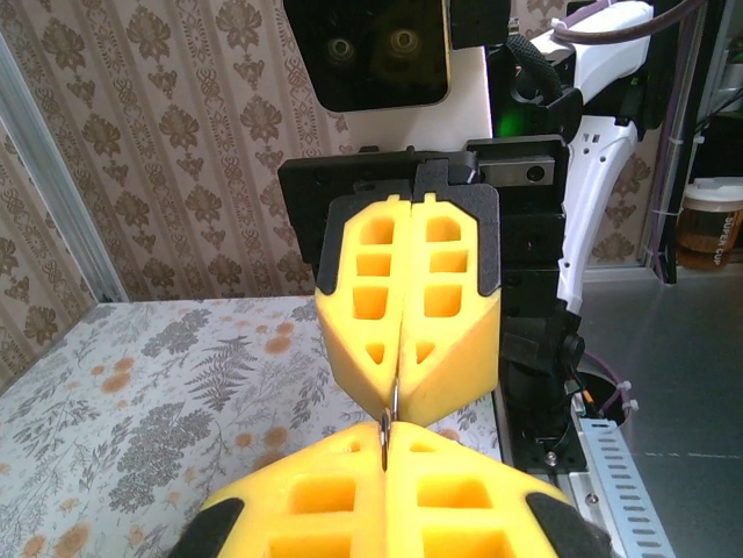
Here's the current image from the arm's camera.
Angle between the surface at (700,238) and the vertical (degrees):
1
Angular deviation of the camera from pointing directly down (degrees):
59
